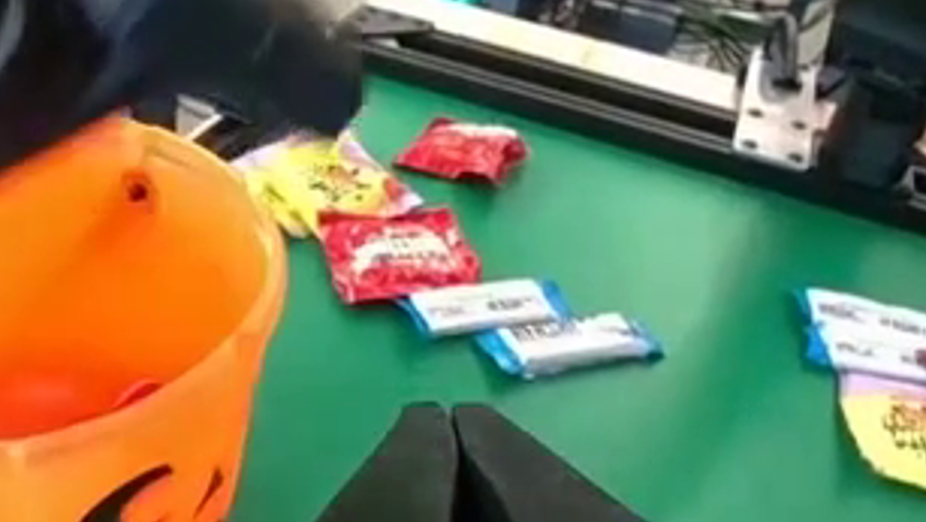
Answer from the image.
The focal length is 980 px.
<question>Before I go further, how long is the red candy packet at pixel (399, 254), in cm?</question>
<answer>8.1 cm</answer>
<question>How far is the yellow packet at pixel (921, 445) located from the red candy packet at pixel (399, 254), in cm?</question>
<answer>26.6 cm</answer>
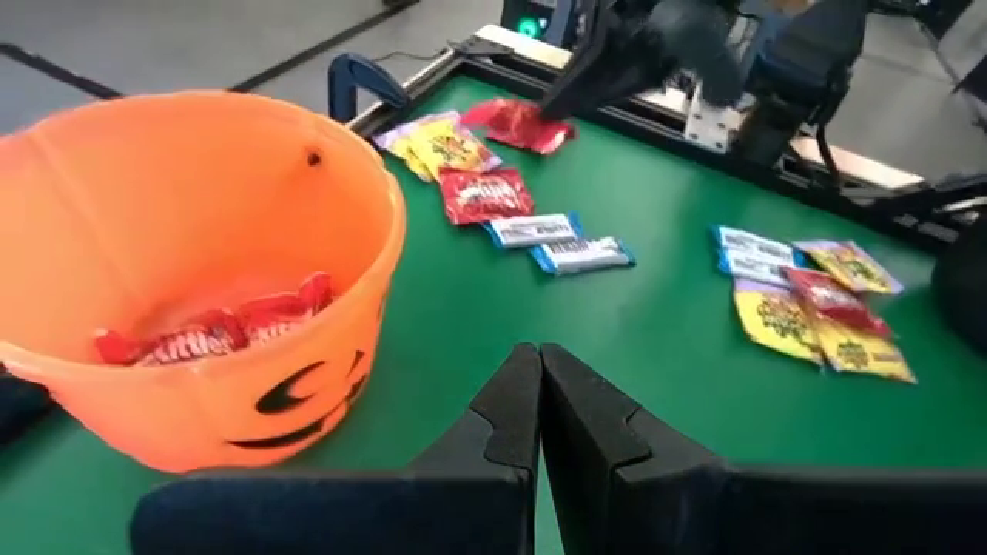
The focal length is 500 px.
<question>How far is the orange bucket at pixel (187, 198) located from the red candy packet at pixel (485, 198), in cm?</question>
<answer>23.1 cm</answer>
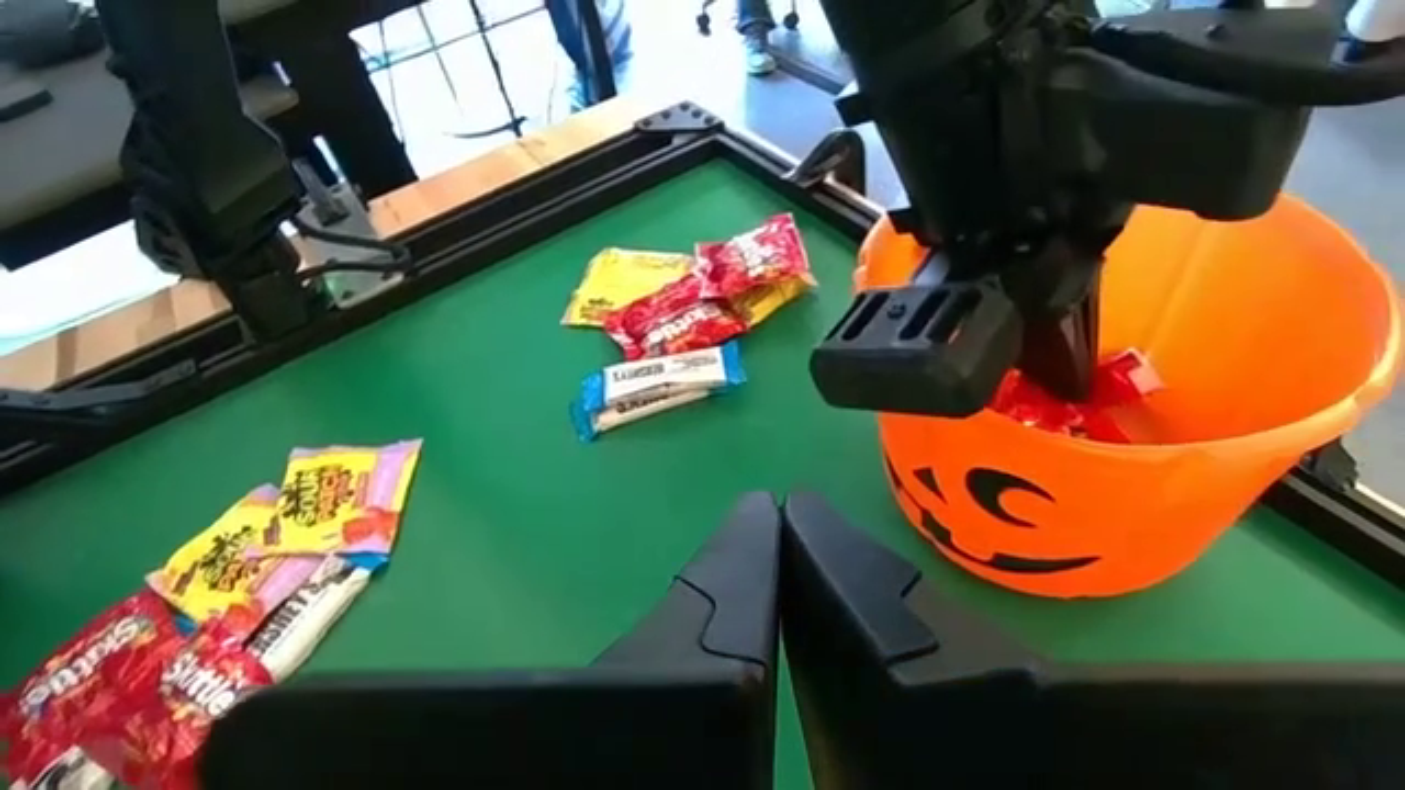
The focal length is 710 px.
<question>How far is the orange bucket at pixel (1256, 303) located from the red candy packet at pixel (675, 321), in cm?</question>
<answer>30.0 cm</answer>
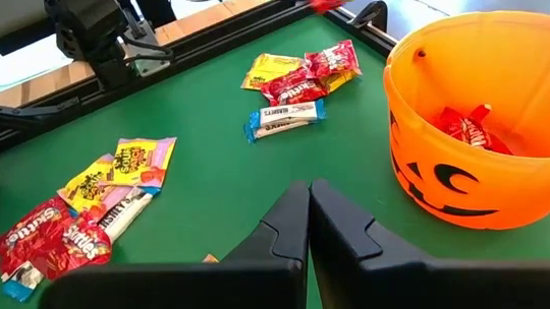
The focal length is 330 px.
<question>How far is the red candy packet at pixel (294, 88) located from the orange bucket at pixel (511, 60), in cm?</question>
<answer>24.6 cm</answer>
